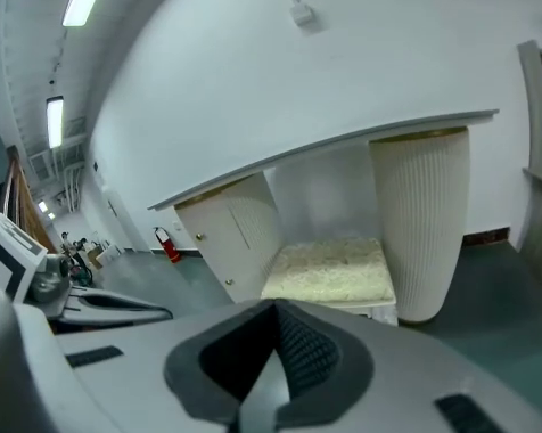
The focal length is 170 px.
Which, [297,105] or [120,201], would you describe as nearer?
[297,105]

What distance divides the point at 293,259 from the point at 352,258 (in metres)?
0.182

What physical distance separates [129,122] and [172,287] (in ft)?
5.458

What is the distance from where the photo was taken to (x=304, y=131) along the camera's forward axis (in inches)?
29.82

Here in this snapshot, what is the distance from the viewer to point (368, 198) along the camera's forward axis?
2.592 feet

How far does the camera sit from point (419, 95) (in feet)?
1.541

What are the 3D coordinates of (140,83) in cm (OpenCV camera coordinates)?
(-107.2, -106.9, 98.9)

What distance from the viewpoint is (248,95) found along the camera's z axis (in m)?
0.769

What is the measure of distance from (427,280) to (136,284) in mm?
2776

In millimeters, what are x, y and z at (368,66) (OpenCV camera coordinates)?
(396, -615, 506)

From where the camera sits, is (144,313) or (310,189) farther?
(310,189)

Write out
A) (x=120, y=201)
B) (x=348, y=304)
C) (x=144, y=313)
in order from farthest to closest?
(x=120, y=201), (x=348, y=304), (x=144, y=313)

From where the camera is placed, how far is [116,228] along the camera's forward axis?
298.2cm

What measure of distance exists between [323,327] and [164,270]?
7.509ft

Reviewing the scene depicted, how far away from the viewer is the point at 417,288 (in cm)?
42.8

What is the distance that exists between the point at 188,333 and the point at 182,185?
1.450 metres

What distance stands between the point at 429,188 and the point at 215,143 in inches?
41.71

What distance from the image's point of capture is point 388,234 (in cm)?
45.6

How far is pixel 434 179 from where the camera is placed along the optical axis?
28.6 centimetres

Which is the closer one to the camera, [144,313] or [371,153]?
[144,313]

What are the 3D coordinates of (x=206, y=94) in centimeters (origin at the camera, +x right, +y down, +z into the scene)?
(-38.3, -71.6, 84.8)

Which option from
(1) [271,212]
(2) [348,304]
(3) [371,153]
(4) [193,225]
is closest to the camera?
(2) [348,304]

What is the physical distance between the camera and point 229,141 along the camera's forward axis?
0.947 metres
